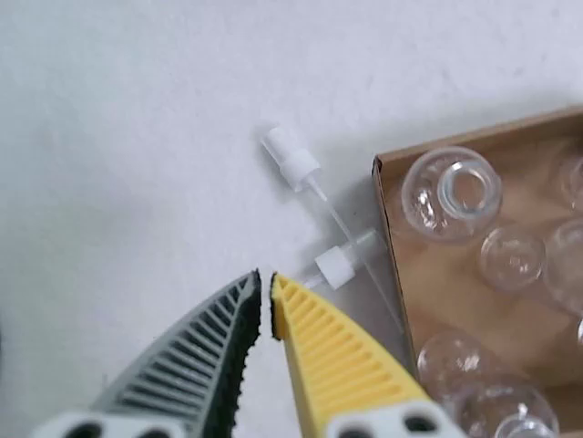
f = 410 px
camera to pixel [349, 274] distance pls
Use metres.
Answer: approximately 0.26 m
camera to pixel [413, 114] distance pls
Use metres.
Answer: approximately 0.27 m
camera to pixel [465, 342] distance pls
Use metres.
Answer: approximately 0.26 m
